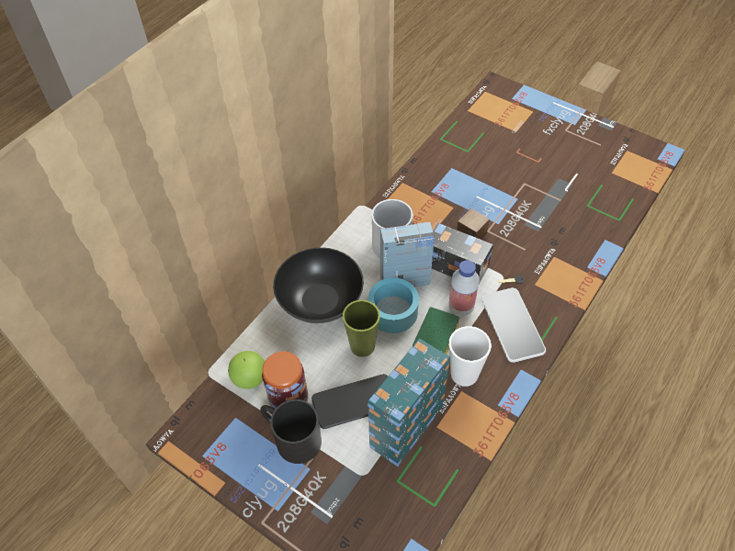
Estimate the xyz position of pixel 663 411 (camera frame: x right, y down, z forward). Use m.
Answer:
(0.849, 0.391, 2.095)

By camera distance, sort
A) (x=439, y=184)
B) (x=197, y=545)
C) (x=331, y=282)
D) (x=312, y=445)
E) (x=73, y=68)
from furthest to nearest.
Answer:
1. (x=73, y=68)
2. (x=197, y=545)
3. (x=439, y=184)
4. (x=331, y=282)
5. (x=312, y=445)

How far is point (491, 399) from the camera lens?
1.335 meters

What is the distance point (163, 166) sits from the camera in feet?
4.802

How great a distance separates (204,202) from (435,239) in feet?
1.760

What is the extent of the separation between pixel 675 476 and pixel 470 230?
1006mm

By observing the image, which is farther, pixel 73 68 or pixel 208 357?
pixel 73 68

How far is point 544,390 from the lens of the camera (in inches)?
84.28

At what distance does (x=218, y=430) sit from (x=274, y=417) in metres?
0.138

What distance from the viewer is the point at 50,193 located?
1.249m

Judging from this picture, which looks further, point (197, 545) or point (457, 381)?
point (197, 545)

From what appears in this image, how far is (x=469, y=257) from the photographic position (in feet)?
4.702

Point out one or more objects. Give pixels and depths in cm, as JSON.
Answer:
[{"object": "sponge", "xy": [437, 329], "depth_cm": 137.9}, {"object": "phone", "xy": [513, 325], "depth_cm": 141.7}]

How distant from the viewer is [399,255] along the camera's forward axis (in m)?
1.392

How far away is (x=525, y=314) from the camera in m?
1.431

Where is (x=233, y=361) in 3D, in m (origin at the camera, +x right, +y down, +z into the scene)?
(-0.242, 0.155, 1.322)

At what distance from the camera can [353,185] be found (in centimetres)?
223.9

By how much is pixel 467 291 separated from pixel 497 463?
820 mm
